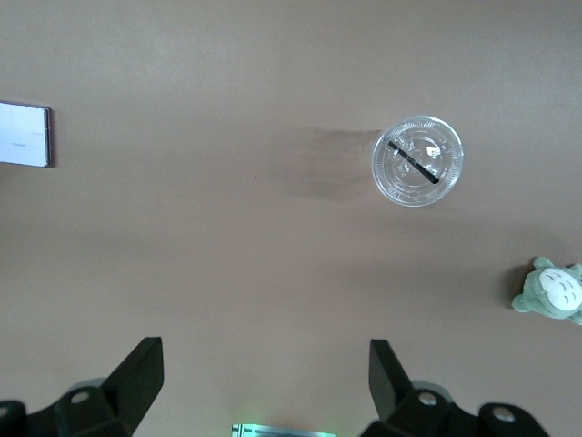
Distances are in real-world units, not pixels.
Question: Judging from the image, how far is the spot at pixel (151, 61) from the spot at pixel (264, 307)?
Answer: 40.9 centimetres.

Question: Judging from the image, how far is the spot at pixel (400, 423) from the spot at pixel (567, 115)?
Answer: 58.0 centimetres.

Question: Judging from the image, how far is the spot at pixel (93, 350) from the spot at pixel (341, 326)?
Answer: 44.2 centimetres.

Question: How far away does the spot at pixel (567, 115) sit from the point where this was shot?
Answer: 49.7 centimetres.

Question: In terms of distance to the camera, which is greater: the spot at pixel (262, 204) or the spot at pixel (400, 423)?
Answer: The spot at pixel (262, 204).

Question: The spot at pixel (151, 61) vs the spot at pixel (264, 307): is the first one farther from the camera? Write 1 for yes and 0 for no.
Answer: 0

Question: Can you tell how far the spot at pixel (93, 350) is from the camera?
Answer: 62.1 centimetres.

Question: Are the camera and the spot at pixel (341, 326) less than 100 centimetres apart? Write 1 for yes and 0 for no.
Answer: 1

